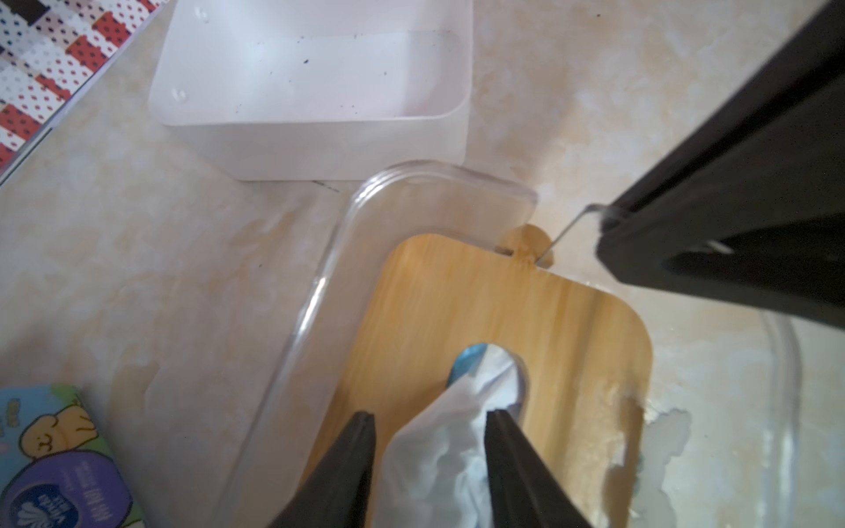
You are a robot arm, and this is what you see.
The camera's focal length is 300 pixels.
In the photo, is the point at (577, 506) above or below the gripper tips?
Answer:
below
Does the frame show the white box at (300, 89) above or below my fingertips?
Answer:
above
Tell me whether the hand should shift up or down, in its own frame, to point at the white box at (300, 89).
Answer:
up
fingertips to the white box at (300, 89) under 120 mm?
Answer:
no
